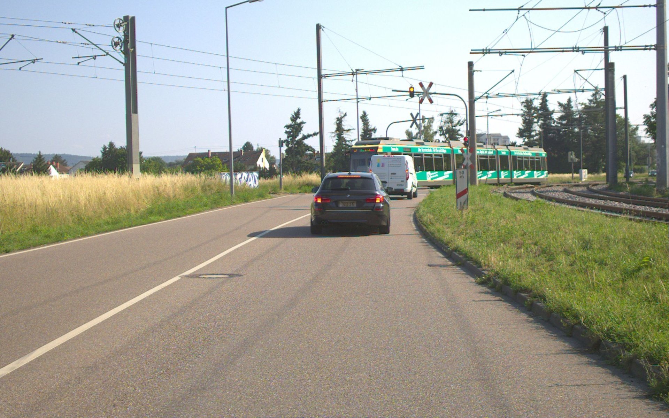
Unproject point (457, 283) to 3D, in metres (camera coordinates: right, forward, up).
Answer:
(1.65, 15.66, -1.03)

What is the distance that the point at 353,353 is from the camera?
9.97 metres

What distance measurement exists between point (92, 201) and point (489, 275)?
2051cm

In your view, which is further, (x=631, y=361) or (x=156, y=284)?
(x=156, y=284)

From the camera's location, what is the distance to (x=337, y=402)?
789 cm

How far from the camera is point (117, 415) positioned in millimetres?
7405

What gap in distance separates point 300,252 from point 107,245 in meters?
4.61

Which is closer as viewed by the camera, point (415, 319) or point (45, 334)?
point (45, 334)

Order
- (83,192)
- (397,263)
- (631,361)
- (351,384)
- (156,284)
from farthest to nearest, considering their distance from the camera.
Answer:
(83,192) → (397,263) → (156,284) → (631,361) → (351,384)

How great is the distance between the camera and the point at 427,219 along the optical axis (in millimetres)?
32704

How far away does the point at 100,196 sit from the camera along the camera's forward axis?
36027 mm

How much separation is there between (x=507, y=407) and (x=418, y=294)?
6740mm

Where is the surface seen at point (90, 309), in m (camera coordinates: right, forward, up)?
(-2.64, 13.08, -1.13)

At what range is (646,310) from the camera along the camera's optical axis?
398 inches

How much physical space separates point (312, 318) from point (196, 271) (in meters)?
5.90

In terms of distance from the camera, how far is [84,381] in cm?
867

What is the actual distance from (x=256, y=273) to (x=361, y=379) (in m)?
8.83

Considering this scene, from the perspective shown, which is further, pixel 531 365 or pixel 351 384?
pixel 531 365

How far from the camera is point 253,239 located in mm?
25269

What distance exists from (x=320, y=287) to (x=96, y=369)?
627cm

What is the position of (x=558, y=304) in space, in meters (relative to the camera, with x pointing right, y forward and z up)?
(2.28, 12.01, -1.00)

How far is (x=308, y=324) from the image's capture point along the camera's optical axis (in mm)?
11625

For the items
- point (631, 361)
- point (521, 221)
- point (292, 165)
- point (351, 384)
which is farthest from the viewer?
point (292, 165)
